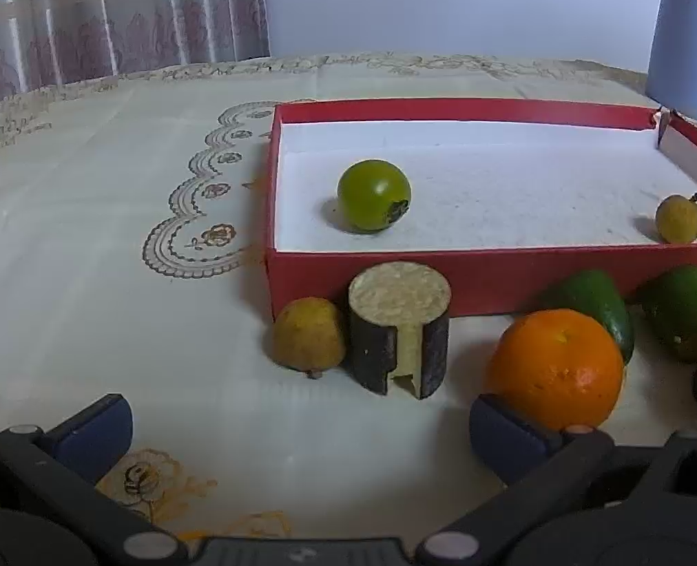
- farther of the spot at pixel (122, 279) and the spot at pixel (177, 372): the spot at pixel (122, 279)
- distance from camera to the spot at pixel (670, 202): 9.7 in
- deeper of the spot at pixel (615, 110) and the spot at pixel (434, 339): the spot at pixel (615, 110)
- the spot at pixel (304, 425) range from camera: 6.5 in
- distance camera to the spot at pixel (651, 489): 2.7 in
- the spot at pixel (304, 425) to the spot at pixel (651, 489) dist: 4.6 in
